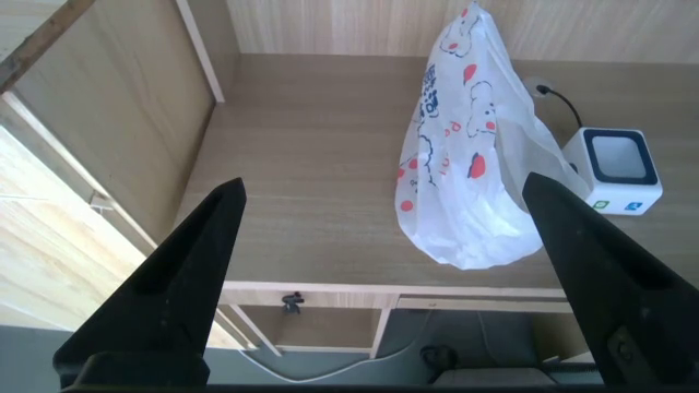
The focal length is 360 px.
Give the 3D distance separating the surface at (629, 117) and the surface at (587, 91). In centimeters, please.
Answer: 9 centimeters
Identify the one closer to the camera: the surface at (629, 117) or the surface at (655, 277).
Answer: the surface at (655, 277)
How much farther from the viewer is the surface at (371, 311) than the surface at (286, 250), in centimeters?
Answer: 56 centimeters
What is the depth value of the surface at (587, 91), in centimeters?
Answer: 67 centimeters
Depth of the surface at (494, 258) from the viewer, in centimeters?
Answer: 42 centimeters
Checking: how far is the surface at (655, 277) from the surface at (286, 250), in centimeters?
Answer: 43 centimeters
